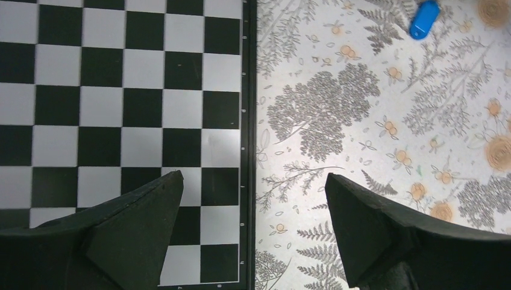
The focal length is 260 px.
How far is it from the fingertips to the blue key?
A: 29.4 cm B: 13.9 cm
A
